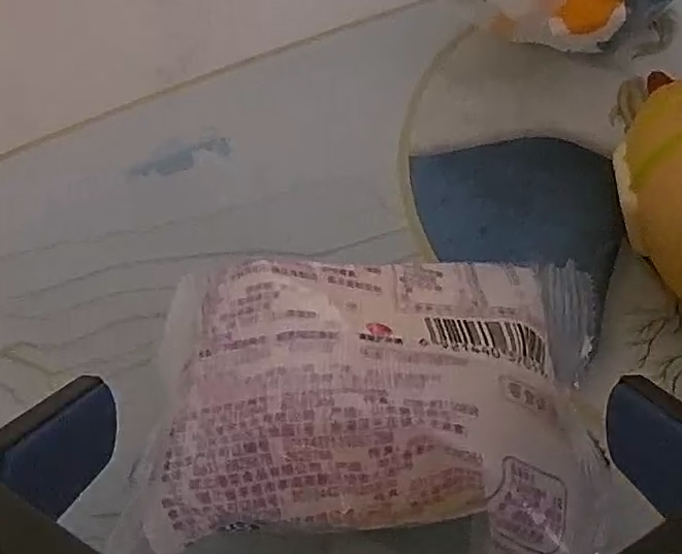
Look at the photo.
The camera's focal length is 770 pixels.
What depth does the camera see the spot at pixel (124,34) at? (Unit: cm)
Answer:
30 cm.
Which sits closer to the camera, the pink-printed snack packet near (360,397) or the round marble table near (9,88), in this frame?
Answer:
The pink-printed snack packet.
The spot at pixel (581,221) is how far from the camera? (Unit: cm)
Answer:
21 cm.
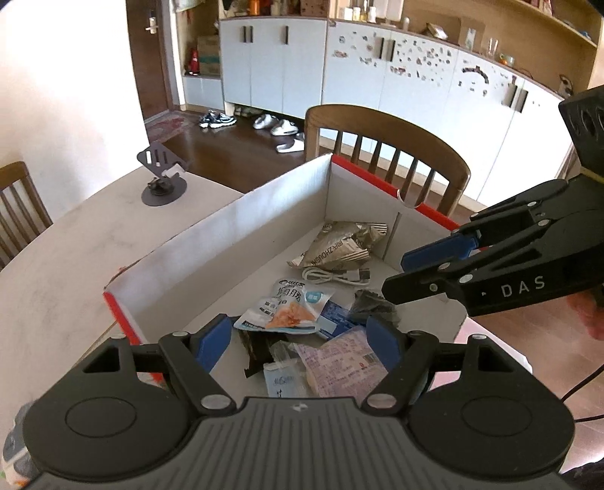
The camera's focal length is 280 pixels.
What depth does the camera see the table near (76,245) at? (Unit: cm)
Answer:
34 cm.
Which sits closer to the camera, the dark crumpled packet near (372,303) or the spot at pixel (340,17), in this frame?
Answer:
The dark crumpled packet near (372,303).
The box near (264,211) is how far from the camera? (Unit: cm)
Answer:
28 cm.
